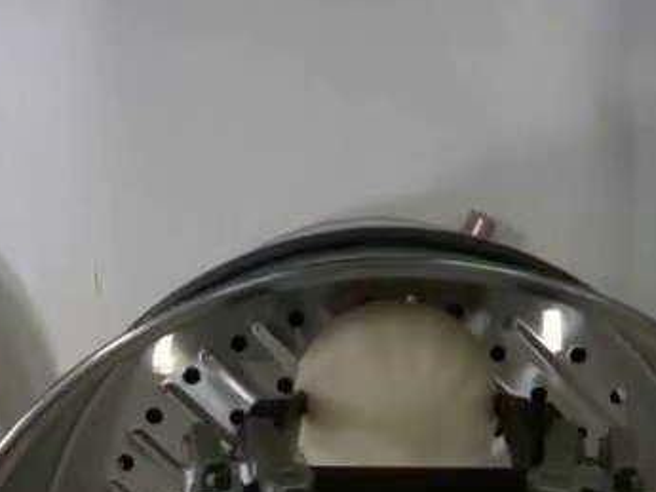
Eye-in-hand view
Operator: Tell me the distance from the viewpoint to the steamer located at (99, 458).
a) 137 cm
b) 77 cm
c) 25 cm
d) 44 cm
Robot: c) 25 cm
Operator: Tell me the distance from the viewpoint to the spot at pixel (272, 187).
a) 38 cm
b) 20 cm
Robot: a) 38 cm
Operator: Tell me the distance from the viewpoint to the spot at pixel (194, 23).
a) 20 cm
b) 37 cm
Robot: b) 37 cm
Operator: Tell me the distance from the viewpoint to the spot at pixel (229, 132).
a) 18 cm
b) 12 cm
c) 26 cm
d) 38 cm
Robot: d) 38 cm
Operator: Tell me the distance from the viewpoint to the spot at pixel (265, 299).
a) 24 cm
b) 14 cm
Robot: a) 24 cm
